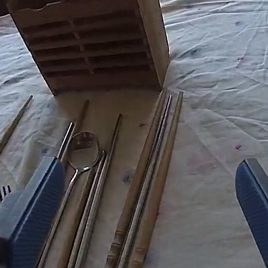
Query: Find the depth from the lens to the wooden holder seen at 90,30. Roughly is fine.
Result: I'd estimate 30 cm.
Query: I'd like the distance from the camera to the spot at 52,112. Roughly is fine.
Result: 35 cm.
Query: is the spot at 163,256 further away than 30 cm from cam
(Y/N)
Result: N.
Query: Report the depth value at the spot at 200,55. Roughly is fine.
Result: Roughly 35 cm from the viewpoint.
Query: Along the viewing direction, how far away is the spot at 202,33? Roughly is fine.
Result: The camera is 38 cm from the spot at 202,33.
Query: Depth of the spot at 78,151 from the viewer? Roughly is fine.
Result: Roughly 28 cm.
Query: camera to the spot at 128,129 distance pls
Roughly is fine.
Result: The camera is 30 cm from the spot at 128,129.
